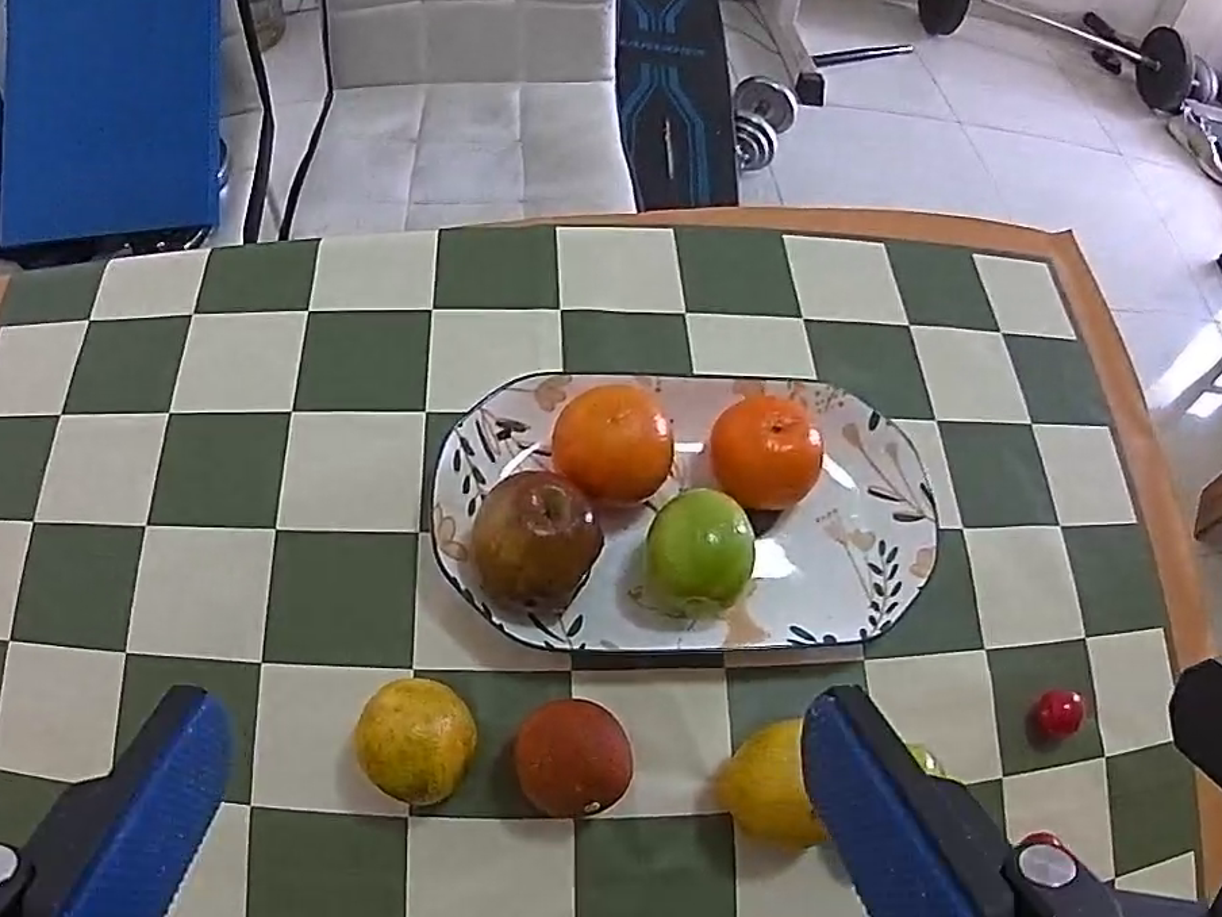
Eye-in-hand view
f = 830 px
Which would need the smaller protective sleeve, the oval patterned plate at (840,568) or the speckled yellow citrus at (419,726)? The speckled yellow citrus
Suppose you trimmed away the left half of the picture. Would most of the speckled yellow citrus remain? No
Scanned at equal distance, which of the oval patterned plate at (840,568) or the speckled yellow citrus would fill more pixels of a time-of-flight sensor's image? The oval patterned plate
